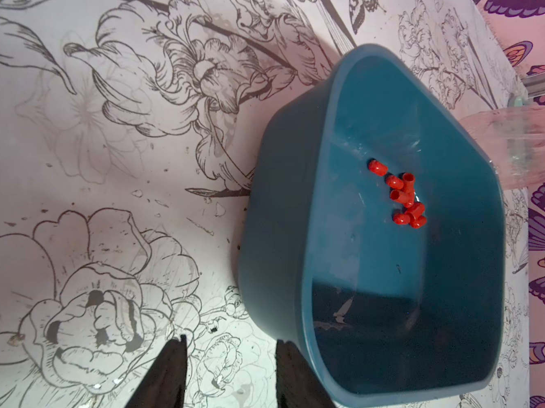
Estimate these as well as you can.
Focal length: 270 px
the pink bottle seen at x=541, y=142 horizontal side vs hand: Right
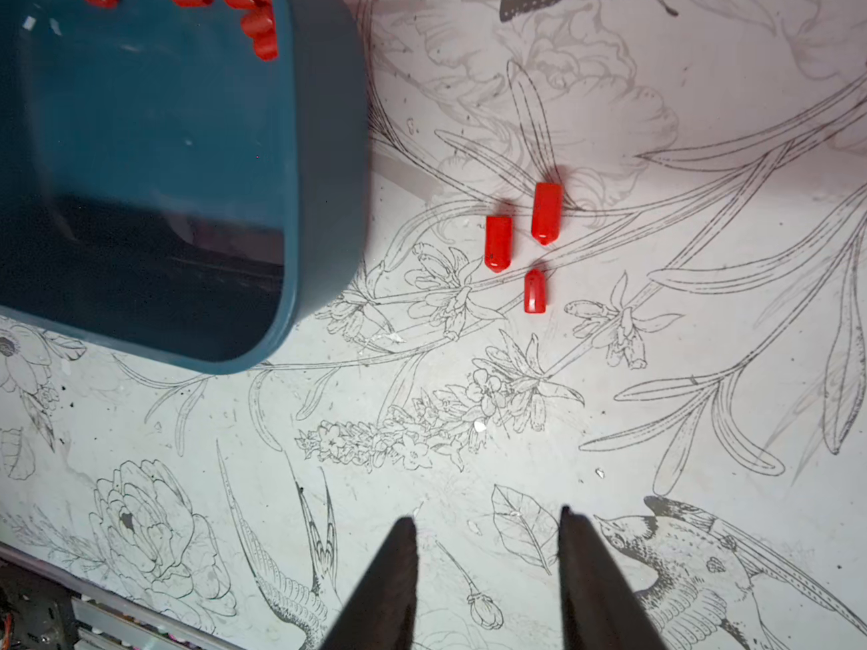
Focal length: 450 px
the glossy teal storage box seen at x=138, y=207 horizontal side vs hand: Left
